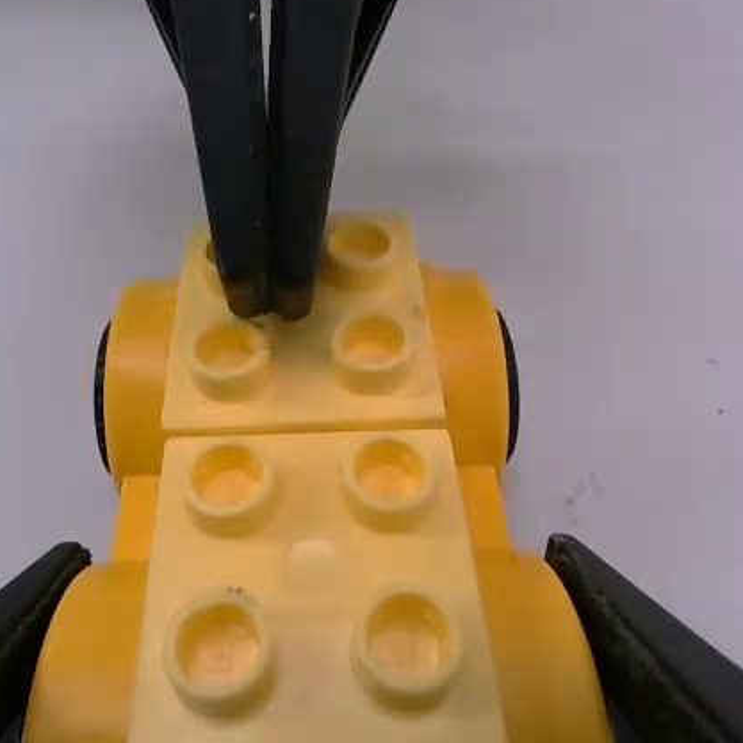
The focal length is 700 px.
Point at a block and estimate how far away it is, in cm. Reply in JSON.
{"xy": [312, 599], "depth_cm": 6.6}
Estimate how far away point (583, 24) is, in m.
0.223
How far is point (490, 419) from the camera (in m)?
0.095
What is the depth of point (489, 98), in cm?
19.5
